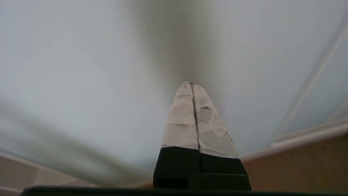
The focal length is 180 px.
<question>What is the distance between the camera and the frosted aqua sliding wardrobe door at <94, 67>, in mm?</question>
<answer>Approx. 318 mm</answer>
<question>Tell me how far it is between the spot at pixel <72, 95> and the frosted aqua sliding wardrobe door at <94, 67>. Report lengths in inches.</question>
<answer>Approx. 3.5 in</answer>
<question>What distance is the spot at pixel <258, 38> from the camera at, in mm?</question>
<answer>Approx. 343 mm</answer>
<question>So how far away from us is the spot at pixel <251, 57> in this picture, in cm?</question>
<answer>Approx. 37.6 cm</answer>
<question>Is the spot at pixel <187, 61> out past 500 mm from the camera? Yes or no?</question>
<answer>No</answer>
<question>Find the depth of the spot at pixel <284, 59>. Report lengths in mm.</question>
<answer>Approx. 404 mm</answer>
